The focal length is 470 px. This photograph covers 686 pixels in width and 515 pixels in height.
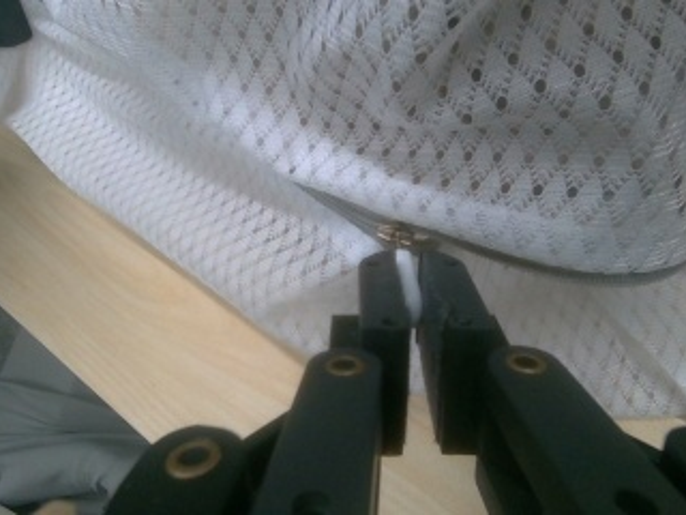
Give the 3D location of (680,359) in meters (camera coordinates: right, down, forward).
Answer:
(0.111, 0.033, 0.147)

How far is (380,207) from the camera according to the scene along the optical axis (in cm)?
13.4

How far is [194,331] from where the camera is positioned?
217 millimetres

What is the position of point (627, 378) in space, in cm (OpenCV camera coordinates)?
(9.6, 4.1, 15.2)

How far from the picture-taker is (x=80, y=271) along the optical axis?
25.3 cm

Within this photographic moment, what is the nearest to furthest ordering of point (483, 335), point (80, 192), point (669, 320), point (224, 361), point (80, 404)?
1. point (483, 335)
2. point (669, 320)
3. point (224, 361)
4. point (80, 192)
5. point (80, 404)

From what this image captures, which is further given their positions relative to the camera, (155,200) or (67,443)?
(67,443)

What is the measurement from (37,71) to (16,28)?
2.0 centimetres

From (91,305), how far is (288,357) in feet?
0.388

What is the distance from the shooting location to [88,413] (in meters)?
0.292

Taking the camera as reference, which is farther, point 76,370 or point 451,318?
point 76,370

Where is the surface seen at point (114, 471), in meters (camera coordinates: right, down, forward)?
(-0.121, 0.114, 0.252)

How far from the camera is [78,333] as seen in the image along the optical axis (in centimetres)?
24.4

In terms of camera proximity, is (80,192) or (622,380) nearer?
(622,380)

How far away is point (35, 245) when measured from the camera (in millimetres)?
270

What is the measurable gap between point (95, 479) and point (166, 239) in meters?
0.144

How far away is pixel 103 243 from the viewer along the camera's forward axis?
25.1 cm

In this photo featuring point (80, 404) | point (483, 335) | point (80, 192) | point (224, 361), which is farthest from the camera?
point (80, 404)

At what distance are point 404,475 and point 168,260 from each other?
0.479ft

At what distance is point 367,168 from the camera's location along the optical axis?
0.462ft

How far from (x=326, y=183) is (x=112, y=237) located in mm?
155

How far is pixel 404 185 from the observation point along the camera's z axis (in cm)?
13.7

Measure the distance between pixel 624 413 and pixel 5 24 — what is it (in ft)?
1.008
